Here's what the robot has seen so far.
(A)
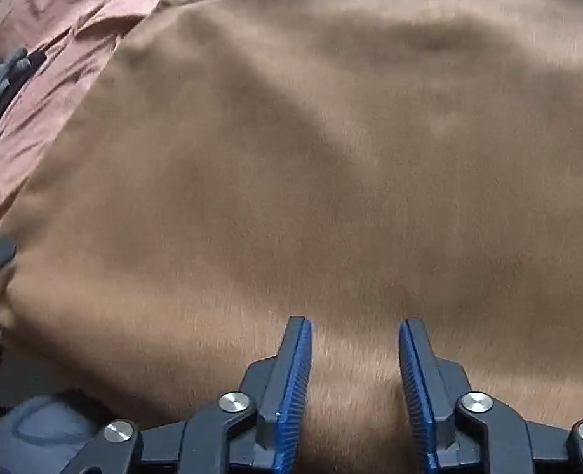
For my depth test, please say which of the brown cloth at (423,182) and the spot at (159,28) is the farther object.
the spot at (159,28)
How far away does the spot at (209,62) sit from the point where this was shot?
254 mm
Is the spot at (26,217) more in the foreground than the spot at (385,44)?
no
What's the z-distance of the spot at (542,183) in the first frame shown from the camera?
154 mm
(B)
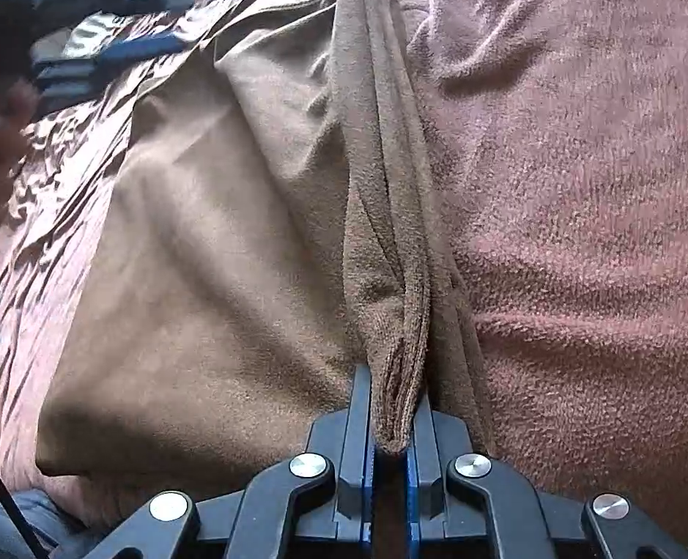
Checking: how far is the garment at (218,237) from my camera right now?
193 mm
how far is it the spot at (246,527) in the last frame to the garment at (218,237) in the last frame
144 mm
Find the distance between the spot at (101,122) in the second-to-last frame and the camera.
278 mm
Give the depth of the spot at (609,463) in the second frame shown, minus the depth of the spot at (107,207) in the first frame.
-149 mm
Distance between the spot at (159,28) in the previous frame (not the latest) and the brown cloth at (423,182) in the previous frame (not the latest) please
267 mm
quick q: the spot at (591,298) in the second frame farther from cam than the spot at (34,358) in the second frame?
no
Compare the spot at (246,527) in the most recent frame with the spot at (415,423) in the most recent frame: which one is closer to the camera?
the spot at (246,527) in the most recent frame
